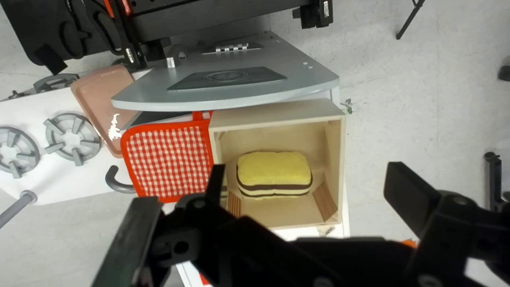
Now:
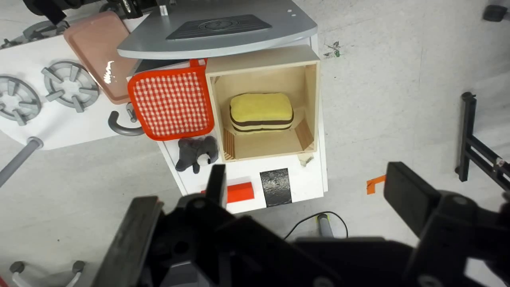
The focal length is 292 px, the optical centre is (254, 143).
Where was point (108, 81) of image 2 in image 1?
[113, 134]
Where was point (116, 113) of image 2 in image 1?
[115, 167]
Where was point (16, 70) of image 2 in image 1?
[19, 121]
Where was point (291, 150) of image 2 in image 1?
[310, 221]
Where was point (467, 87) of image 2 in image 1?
[490, 147]
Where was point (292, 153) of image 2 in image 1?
[310, 224]
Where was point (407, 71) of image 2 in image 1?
[423, 129]
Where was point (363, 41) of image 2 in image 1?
[376, 99]
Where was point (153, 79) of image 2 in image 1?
[150, 133]
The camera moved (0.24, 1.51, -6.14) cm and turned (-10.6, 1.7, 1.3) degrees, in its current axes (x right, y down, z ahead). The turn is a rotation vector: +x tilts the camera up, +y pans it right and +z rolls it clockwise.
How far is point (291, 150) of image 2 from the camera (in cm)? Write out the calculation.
In image 1: (310, 221)
Lens distortion: small
Corrected for the turn = (310, 221) rotated by (10.6, -1.7, -1.3) degrees = (301, 164)
Shift in y = 164 - 150 = 14 px
Pixels from centre = 164 - 143 = 21 px
Depth = (focal length × move down - pixels from centre × move ahead) / shift = (292 × 1.51 - 21 × (-6.14)) / 14 = (440.92 - (-128.94)) / 14 = 569.86 / 14 = 40.7 cm
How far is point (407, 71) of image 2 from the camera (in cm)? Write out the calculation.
In image 1: (423, 129)
Lens distortion: small
Corrected for the turn = (423, 129) rotated by (10.6, -1.7, -1.3) degrees = (415, 71)
Shift in x = 415 - 407 = 8 px, too small to triangulate
Estimated depth ≈ 129.1 cm
